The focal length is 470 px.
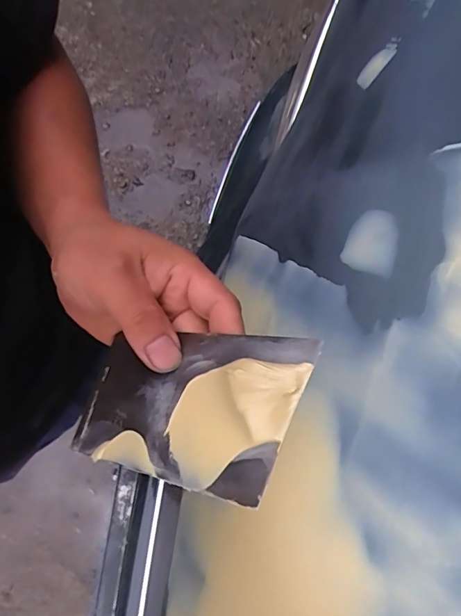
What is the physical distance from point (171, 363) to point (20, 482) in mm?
1225

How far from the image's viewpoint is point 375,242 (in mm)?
292

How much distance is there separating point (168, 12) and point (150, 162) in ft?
1.536

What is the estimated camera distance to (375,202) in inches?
11.85

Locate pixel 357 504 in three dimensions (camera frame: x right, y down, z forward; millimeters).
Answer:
(69, 107, 258)

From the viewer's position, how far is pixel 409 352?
10.45 inches

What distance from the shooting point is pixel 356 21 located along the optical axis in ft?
1.298

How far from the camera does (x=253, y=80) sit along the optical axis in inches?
53.49

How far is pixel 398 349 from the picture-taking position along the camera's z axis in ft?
0.881

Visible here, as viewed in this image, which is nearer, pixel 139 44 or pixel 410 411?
pixel 410 411

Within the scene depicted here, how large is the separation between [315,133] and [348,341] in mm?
165

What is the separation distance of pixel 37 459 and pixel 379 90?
4.146 ft

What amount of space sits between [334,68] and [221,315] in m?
0.253

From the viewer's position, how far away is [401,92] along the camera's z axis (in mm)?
319

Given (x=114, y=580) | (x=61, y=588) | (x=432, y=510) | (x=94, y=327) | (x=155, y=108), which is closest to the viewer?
(x=432, y=510)

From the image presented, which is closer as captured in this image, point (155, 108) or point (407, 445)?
point (407, 445)

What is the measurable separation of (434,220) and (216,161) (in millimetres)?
1157

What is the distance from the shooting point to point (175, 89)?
138.8 centimetres

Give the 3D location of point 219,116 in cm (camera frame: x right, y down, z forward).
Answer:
(-3.2, -56.2, 138.9)

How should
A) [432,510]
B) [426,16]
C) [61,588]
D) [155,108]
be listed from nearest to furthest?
[432,510] < [426,16] < [61,588] < [155,108]

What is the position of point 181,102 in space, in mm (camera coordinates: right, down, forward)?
(-145, -606, 1397)

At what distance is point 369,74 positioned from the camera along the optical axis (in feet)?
1.135
